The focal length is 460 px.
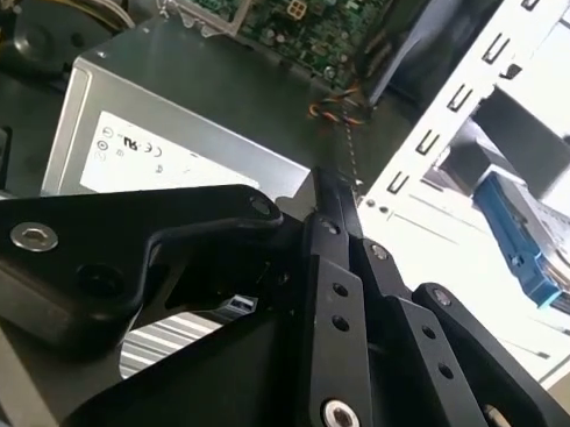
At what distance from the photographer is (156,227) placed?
0.086m

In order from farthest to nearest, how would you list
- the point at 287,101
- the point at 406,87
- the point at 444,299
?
the point at 287,101, the point at 406,87, the point at 444,299

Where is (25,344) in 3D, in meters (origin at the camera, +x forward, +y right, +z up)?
(0.068, -0.037, -0.019)

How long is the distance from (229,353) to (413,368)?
3.3 centimetres

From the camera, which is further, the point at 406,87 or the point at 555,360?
the point at 555,360

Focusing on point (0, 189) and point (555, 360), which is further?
point (555, 360)

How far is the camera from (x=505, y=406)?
8.9cm

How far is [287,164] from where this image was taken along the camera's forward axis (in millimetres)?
219

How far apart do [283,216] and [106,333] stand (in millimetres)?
61

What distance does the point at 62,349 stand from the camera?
0.224 feet

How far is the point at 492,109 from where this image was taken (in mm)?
331

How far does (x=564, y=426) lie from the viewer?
0.082m

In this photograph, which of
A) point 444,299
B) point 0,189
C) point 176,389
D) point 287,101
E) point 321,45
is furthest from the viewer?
point 321,45

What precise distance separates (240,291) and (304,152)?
5.10 inches

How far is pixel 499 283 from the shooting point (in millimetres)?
447

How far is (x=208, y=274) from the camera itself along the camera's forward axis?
0.103 metres

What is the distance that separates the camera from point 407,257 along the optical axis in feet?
1.428

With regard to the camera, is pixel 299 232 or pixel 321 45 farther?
pixel 321 45

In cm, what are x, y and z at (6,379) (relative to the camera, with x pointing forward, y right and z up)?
(6.8, -4.0, -2.4)

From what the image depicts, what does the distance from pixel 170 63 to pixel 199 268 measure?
0.171 m

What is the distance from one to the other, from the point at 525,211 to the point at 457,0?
19.5cm

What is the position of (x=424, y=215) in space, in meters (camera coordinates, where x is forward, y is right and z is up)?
(0.410, 0.126, -0.002)

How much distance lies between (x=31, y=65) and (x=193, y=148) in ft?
0.719
